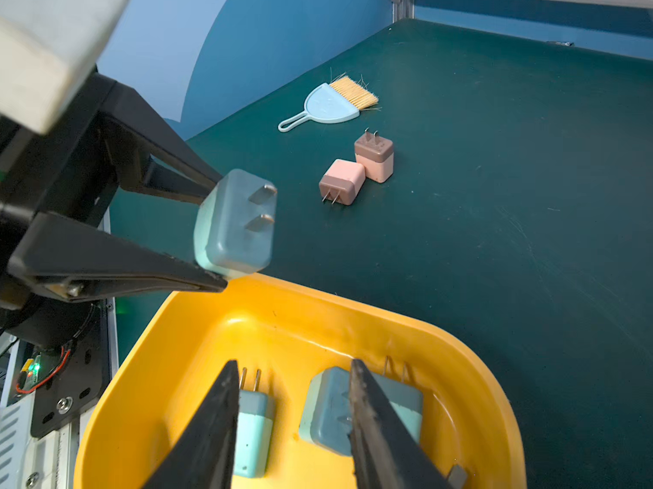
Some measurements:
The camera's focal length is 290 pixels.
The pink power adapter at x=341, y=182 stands 1.2 in high.
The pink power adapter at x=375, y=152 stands 2.0 in high.
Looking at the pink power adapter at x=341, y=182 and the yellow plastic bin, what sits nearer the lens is the yellow plastic bin.
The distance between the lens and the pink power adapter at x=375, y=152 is 13.0 in.
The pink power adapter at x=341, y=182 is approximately 1.8 in in width.
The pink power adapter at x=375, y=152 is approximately 2.0 in in width.
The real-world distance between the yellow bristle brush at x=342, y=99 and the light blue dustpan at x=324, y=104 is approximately 1.3 in.
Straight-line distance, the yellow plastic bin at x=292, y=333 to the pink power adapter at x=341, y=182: 6.5 in.
